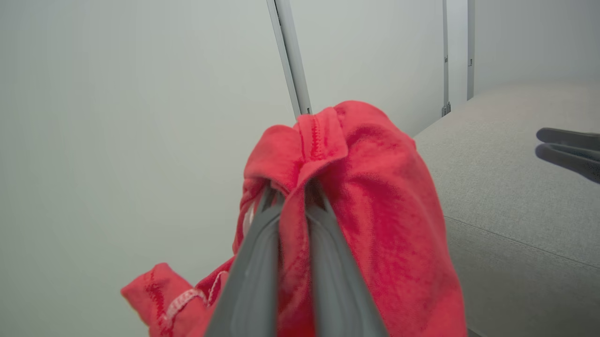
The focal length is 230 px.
**Depth of the point at (242, 91) minus depth of the point at (458, 241)? Tell me briefly.**
It's 21.5 cm farther away.

**Camera-to-point at (161, 115) range? Tell me briefly.**
48.6 cm from the camera.

**What is the depth value of the point at (99, 31)? Tell me briefly.**
39.9 cm or so.

**How far apart are the point at (530, 96) and the point at (458, 241) in real space, point to point? Tell me briefly.**
Approximately 74.9 cm.

**How far away does the point at (48, 210) sit from the point where this was shot? Tell me briefly.**
It's about 38.8 cm away.

**How far apart, point to point, are the point at (161, 115) and the point at (115, 60)? Tell me briefly.**
Roughly 12.7 cm.

**How much distance separates the camera from the point at (530, 96)? Tell me briefly.**
Around 76.2 cm.

